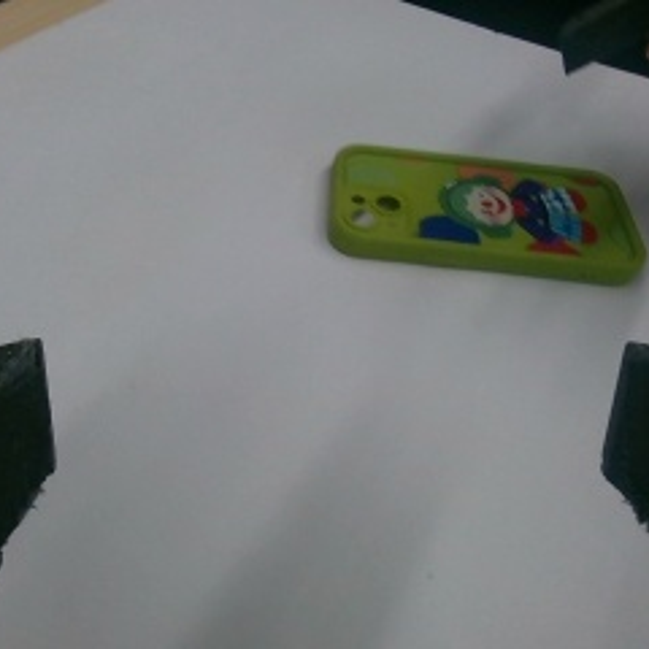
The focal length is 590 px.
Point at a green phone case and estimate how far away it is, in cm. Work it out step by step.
Position in the image: (428, 209)
Opposite edges: (330, 197), (636, 231)
Size in the image = sqrt((636 - 330)**2 + (231 - 197)**2) = 308 px
True size ~ 15.2 cm
Depth = focal length * true size / size in the image = 590 * 15.2 / 308 = 29.1 cm
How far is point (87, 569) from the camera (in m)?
0.19
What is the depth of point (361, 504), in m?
0.20
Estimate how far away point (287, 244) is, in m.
0.28
